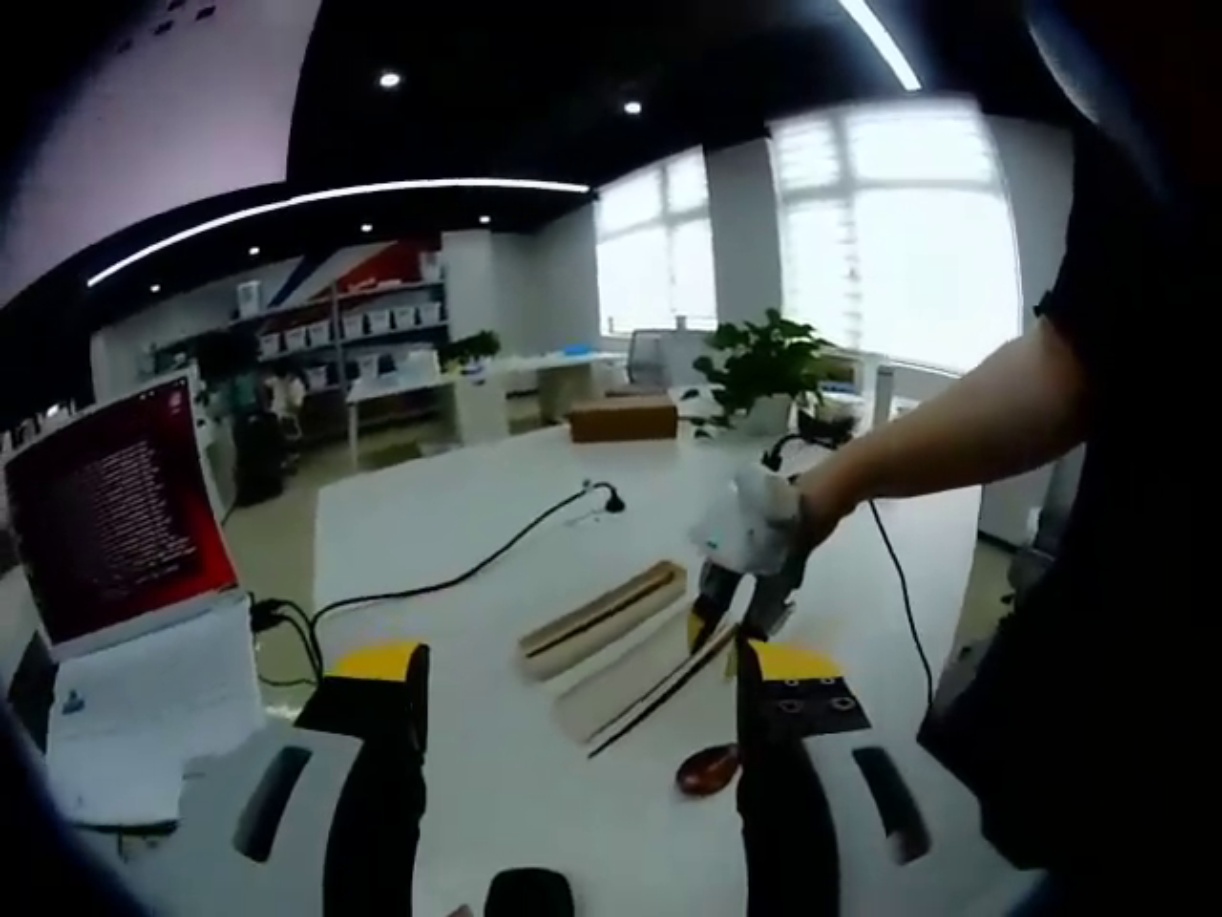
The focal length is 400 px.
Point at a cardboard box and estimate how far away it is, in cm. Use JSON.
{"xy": [646, 415], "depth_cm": 111.0}
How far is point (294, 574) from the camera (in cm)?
175.5
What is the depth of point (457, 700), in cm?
34.3
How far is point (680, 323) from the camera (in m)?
3.409
